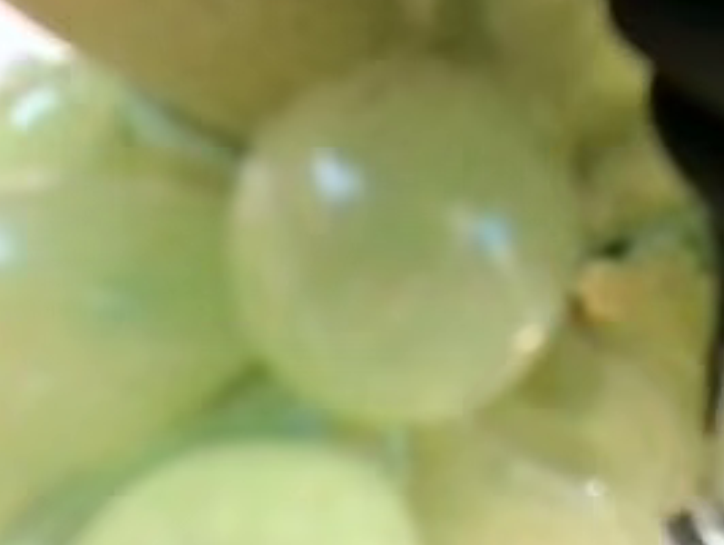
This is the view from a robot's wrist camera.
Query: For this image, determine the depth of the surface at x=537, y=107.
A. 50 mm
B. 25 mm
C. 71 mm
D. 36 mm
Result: C
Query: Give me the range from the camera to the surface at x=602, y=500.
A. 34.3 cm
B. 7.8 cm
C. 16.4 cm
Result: B
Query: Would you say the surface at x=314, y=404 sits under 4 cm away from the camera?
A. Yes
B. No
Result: B
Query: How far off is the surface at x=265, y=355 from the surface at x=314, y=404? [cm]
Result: 0.6 cm
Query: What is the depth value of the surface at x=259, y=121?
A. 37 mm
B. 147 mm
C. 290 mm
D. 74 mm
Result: D
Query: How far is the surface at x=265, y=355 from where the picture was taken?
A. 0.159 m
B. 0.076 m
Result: B
